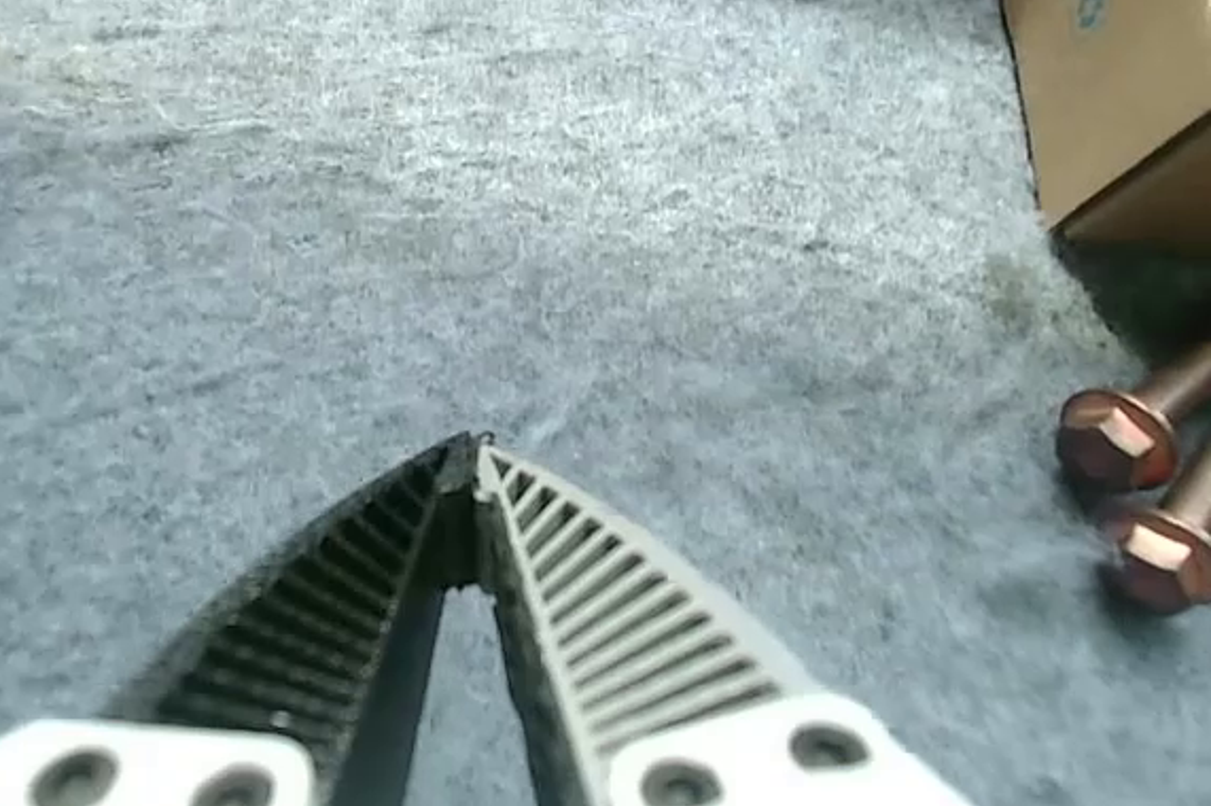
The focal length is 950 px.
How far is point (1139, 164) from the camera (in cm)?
17.5
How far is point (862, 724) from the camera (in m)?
0.08
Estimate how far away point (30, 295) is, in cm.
16.5
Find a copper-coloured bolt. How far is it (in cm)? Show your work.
Position in the image: (1114, 437)
Edges: (1130, 390), (1165, 479)
Apparent span = sqrt((1165 - 1130)^2 + (479 - 390)^2) = 96 px
Actual span ≈ 1.6 cm
Distance from the camera = focal length * actual span / apparent span = 950 * 1.6 / 96 = 15.8 cm
